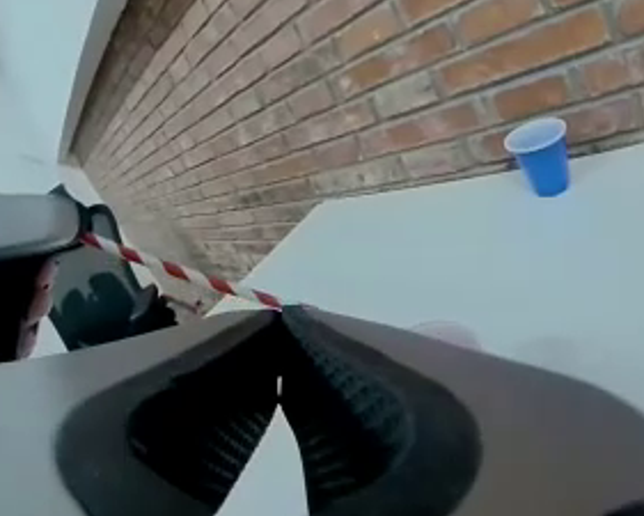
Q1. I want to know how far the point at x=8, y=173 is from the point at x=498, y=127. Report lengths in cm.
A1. 315.8 cm

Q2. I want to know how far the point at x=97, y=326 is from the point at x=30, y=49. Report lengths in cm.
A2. 135.3 cm

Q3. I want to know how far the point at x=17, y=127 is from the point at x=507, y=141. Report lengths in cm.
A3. 321.2 cm

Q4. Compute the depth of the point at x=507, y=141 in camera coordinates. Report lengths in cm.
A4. 40.7 cm

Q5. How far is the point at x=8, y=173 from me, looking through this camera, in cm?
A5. 204.2 cm

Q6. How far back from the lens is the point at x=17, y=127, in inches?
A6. 79.2 in

